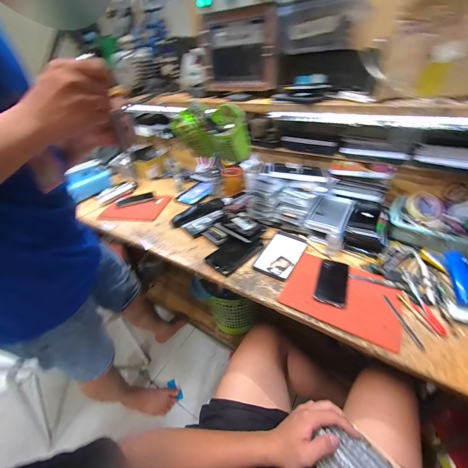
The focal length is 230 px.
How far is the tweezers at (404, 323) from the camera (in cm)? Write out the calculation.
Edges: (383, 295), (423, 350)
Real size across the line of sight ~ 14.7 cm
Size in pixels = sqrt((423 - 383)**2 + (350 - 295)**2) = 68 px
Distance = focal length * real size / size in pixels = 230 * 14.7 / 68 = 49.7 cm
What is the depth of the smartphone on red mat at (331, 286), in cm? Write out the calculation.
Edges: (339, 262), (328, 304)
Real size across the line of sight ~ 11.4 cm
Size in pixels = sqrt((339 - 328)**2 + (304 - 262)**2) = 43 px
Distance = focal length * real size / size in pixels = 230 * 11.4 / 43 = 61.0 cm
